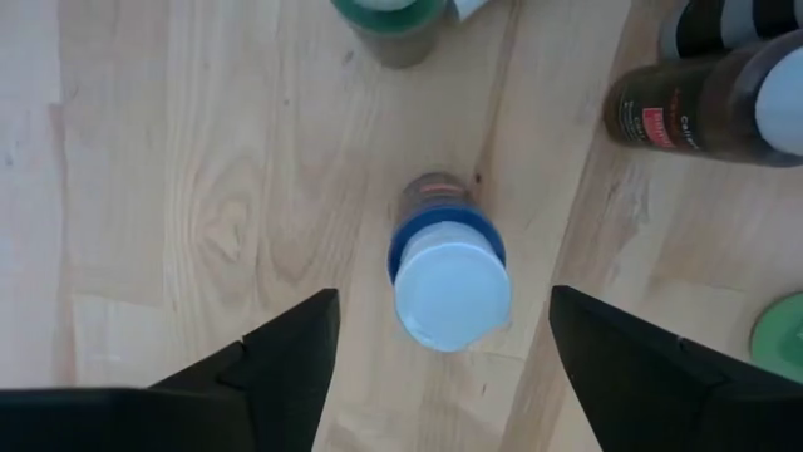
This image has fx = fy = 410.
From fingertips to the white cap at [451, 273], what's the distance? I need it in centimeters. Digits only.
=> 2.7
